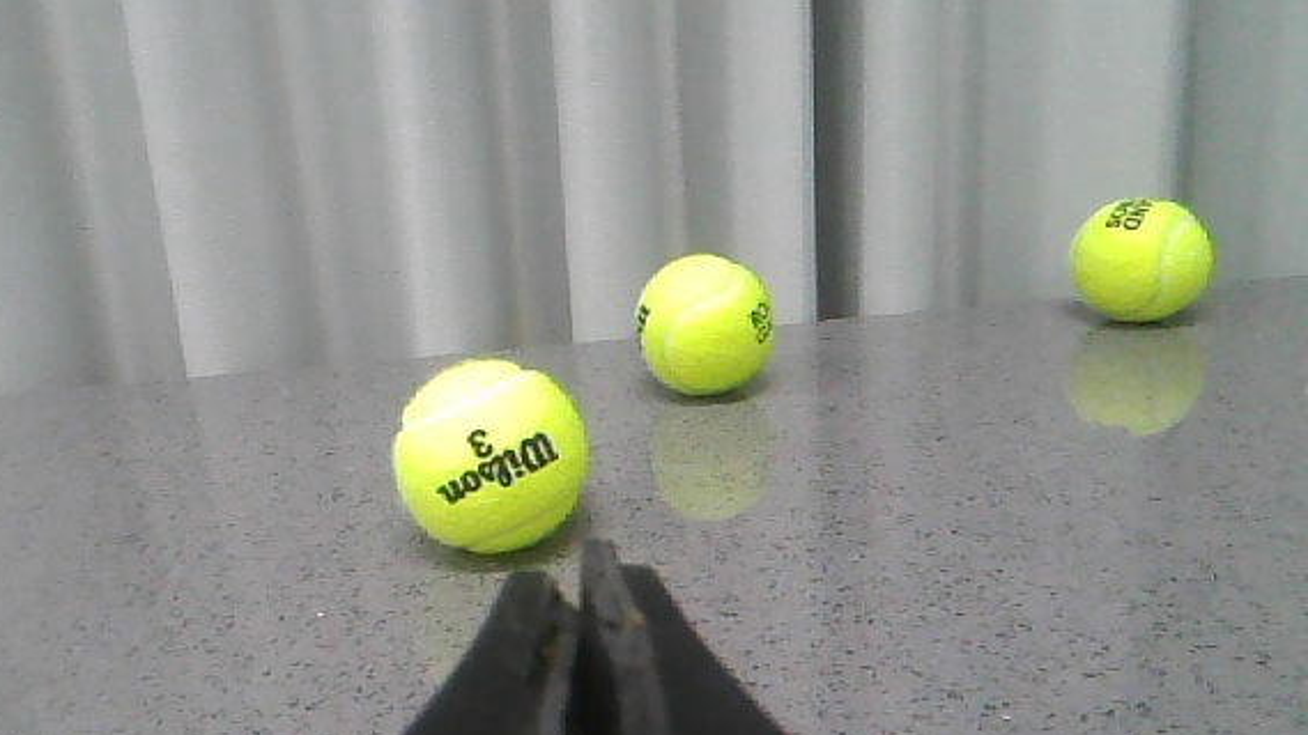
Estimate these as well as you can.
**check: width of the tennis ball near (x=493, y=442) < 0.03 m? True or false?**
False

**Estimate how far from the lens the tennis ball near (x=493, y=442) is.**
36.4 cm

